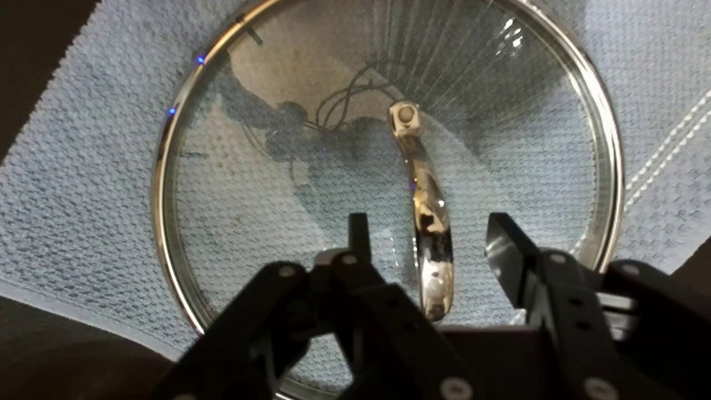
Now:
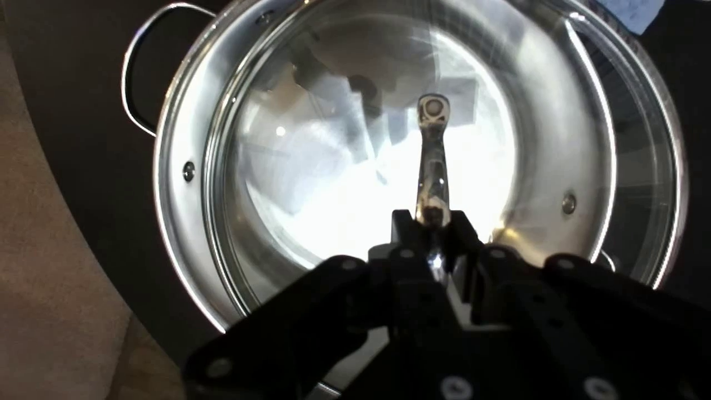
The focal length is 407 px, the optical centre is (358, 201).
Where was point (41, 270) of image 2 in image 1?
out of view
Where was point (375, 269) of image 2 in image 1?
on the gripper
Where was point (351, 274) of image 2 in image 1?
on the gripper
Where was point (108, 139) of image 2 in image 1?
out of view
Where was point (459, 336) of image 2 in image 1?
on the gripper
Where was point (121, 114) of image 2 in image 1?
out of view
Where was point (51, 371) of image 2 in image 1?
out of view
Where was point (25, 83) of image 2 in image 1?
out of view
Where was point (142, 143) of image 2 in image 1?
out of view
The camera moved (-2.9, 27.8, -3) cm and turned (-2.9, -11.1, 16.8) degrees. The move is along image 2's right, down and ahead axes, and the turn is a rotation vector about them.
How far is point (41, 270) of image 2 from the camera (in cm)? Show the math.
Match in image 1: out of view, so can't triangulate
Depth ~ 123.4 cm
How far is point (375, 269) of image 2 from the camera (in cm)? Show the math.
Match in image 1: it moves with the camera, so can't triangulate
Depth ~ 12.8 cm
